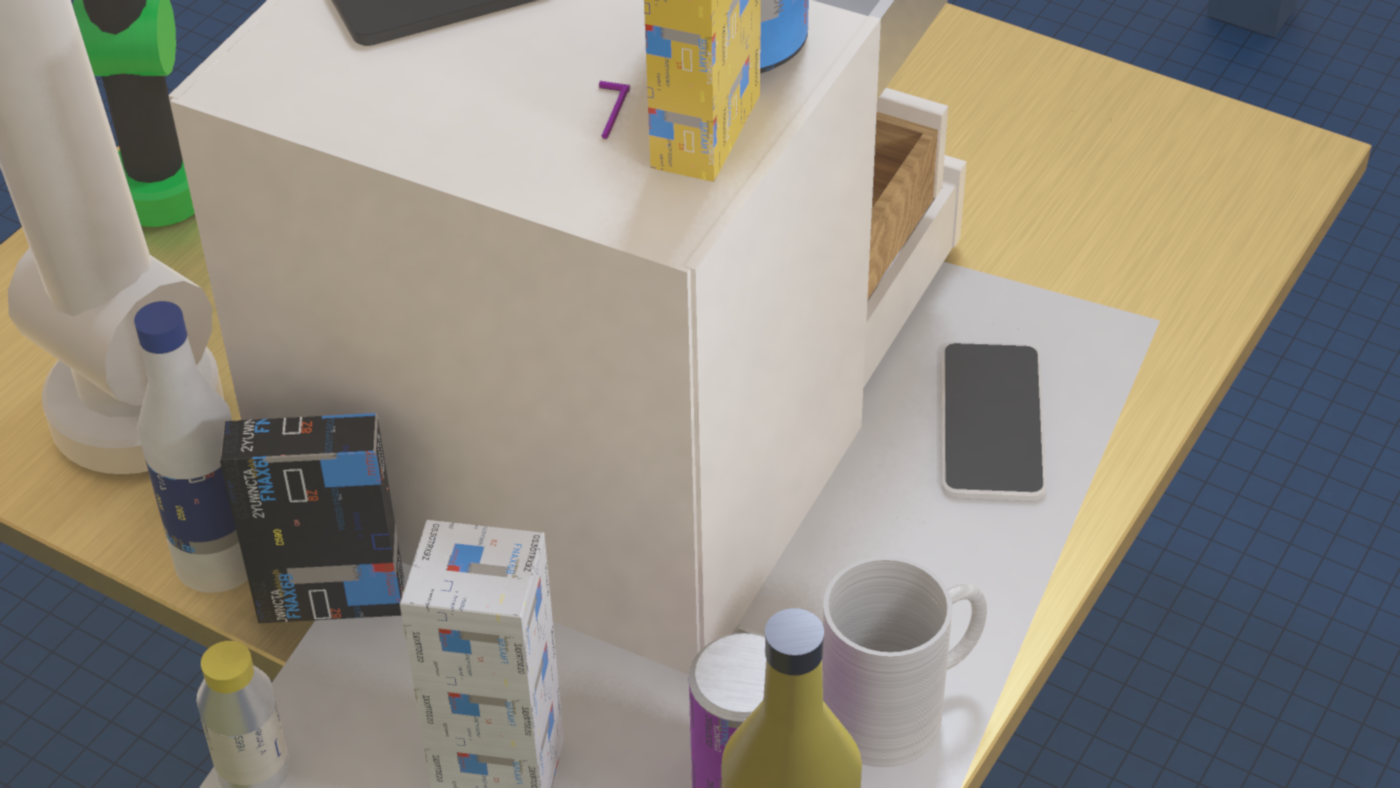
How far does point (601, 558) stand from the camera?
4.985 feet

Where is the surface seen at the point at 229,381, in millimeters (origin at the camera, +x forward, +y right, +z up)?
(1759, -349, 9)

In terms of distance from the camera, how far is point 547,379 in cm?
142.1

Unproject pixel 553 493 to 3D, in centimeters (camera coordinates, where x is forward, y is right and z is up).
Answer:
(149.6, -9.2, -6.3)

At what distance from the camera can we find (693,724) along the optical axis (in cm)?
142.6

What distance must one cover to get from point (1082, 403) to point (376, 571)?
53.0 cm

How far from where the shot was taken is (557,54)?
1.44 meters

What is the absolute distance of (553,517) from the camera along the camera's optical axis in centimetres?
151.4

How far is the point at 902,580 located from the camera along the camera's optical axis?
149.1 centimetres

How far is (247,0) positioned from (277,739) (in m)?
1.81

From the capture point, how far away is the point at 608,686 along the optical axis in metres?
1.56

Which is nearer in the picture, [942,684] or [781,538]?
[942,684]

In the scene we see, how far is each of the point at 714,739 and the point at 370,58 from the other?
0.46 m

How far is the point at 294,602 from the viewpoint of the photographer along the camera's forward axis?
1583 mm

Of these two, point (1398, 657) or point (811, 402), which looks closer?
point (811, 402)

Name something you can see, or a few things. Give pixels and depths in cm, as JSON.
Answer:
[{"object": "bottle", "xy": [186, 454], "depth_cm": 151.9}, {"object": "box", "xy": [313, 517], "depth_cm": 152.4}]

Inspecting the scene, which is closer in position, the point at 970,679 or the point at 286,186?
the point at 286,186

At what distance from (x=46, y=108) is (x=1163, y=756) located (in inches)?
49.20
